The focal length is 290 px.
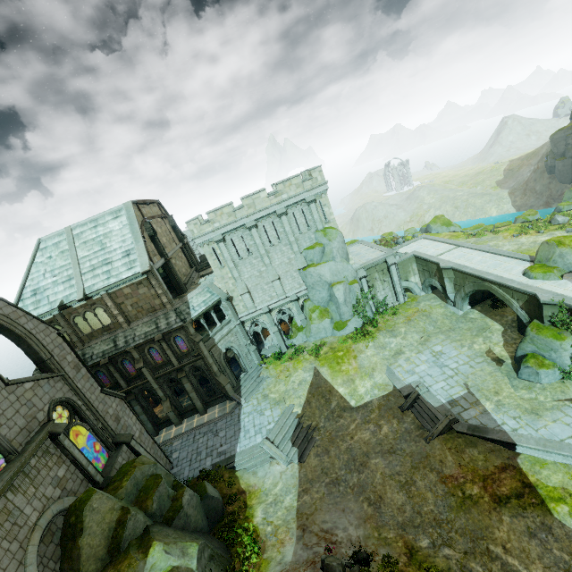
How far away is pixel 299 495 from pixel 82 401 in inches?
595

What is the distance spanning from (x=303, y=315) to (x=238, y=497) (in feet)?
55.3

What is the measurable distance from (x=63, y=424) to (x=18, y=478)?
9.10ft

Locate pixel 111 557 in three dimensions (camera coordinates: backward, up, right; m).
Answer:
(-13.05, -12.38, -7.98)

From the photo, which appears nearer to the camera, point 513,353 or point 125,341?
point 513,353

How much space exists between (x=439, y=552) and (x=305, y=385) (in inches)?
535

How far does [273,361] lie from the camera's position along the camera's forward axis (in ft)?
102

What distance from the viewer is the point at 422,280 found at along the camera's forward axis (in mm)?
32062

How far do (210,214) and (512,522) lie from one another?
28.7 m

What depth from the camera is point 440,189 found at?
78250 millimetres

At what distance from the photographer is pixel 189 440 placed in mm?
25812

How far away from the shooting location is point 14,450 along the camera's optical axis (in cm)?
1311

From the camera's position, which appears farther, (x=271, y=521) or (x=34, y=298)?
(x=34, y=298)

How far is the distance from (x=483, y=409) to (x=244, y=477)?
666 inches

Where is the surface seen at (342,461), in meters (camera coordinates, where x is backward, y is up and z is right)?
(-19.84, -12.19, 3.94)

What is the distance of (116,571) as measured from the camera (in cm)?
1206

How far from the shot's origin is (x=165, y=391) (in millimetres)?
27156

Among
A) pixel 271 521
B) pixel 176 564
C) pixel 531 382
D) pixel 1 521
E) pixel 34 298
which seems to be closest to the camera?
pixel 1 521

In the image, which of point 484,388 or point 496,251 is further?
point 496,251

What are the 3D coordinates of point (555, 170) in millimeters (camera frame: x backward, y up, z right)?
(-55969, 22650, 52733)

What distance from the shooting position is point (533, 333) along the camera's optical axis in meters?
18.6

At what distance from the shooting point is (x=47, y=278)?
25.3 meters

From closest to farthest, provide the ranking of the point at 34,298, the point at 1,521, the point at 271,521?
the point at 1,521, the point at 271,521, the point at 34,298
